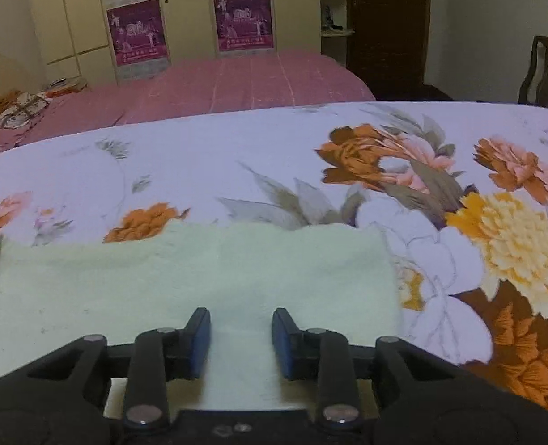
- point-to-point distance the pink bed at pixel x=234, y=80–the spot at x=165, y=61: 1.08 m
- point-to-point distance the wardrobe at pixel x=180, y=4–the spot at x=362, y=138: 2.19 m
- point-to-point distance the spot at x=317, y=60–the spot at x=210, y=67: 0.55 m
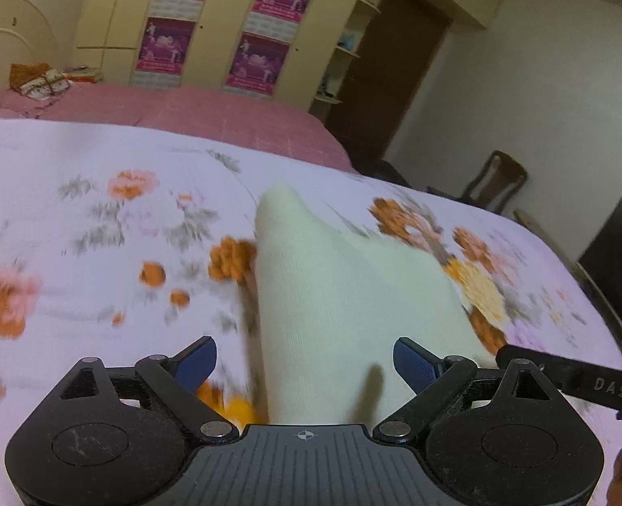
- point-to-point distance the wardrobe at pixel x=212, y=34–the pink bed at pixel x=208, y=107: 0.97 m
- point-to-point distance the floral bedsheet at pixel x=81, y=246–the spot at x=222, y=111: 1.38 m
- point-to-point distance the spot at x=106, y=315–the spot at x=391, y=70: 3.29 m
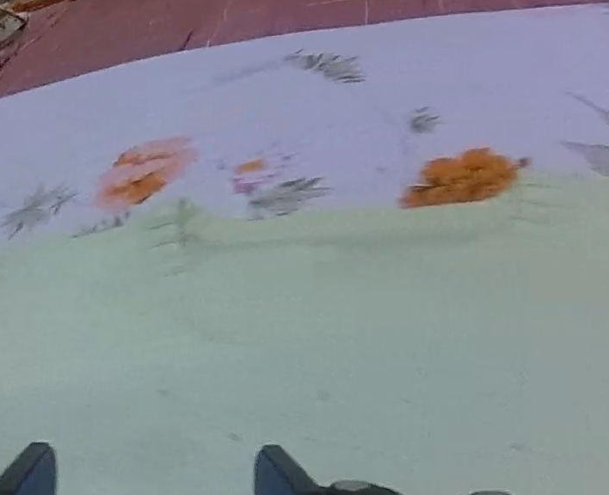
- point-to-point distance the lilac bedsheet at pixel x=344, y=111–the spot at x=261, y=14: 1.00 m
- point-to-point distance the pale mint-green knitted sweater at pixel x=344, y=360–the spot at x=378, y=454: 0.04 m
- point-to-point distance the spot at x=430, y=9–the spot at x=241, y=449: 1.08 m
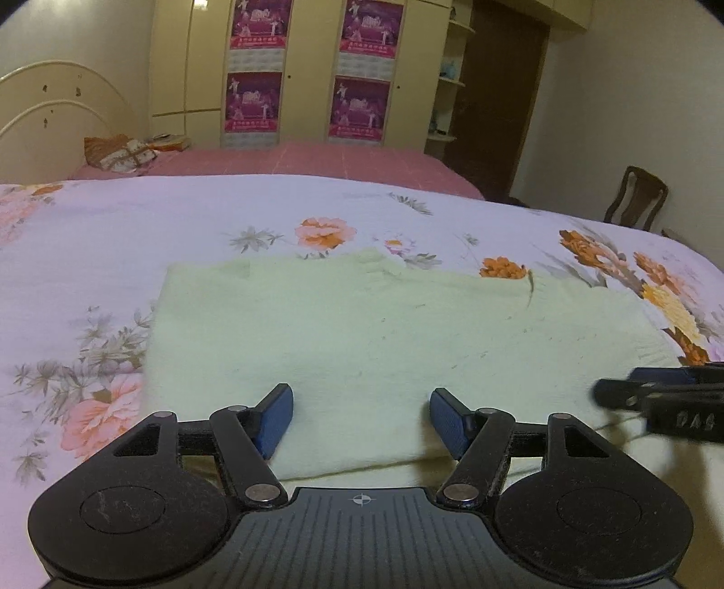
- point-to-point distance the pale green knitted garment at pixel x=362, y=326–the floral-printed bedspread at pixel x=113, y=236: 0.25 m
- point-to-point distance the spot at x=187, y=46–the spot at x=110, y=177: 1.25 m
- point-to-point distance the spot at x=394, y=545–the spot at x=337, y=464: 0.08 m
